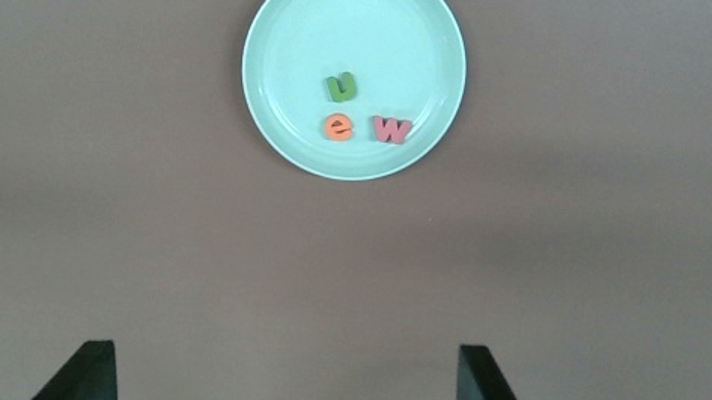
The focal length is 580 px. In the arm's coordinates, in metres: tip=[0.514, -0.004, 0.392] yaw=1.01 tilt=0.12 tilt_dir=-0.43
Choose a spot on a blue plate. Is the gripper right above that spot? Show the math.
Blue plate: pixel (365, 17)
Going straight down, the gripper lands at: (307, 114)
Gap right in the picture ~ 0.052 m
Gap up in the picture ~ 0.088 m
Picture right, in the arm's axes = (cos(yaw), sin(yaw)) = (cos(1.01), sin(1.01)) = (0.532, 0.847)
Picture up, in the arm's axes = (-sin(yaw), cos(yaw)) = (-0.847, 0.532)
Move = gap right * picture right + gap up * picture up = 0.052 * (0.532, 0.847) + 0.088 * (-0.847, 0.532) = (-0.047, 0.091) m
Target = tip + move = (0.514, -0.004) + (-0.047, 0.091) = (0.467, 0.087) m
Length of the move = sqrt((-0.047)**2 + 0.091**2) = 0.102 m
Lined up (within 0.02 m)? 0.102 >= 0.02, so no
